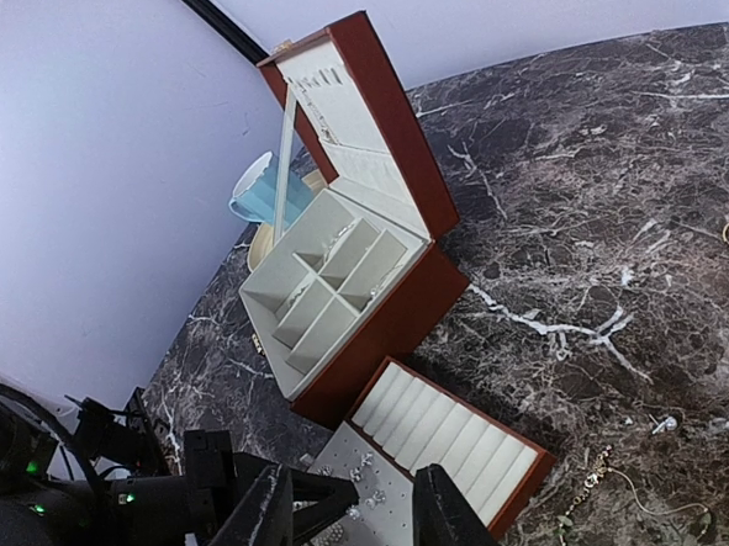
**Need the closer of the point at (270, 508) and the point at (656, 173) to the camera.**
The point at (270, 508).

**For this image, is the point at (82, 67) less than 0.3 meters away from the camera?**
No.

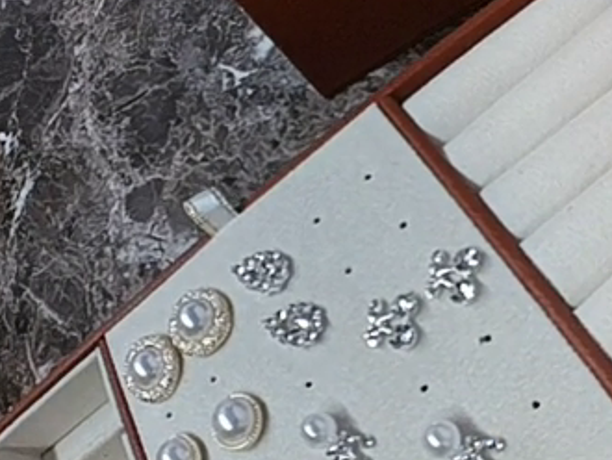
**Need the closer of the point at (514, 338) and the point at (442, 119) to the camera.**
The point at (514, 338).

**For this image, is the point at (362, 32) less than 0.3 meters away from the camera?**
Yes.

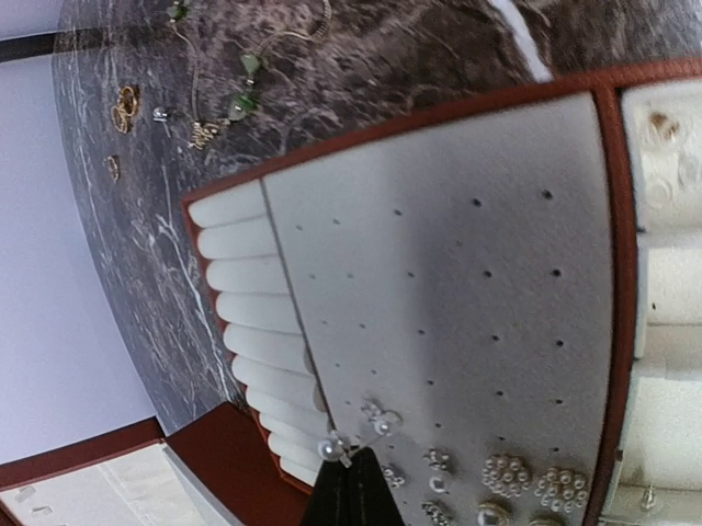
**Need the closer of the point at (112, 209) and the point at (631, 470) to the camera.**
The point at (631, 470).

**For this image, is the point at (166, 134) less than 0.3 meters away from the camera?**
Yes.

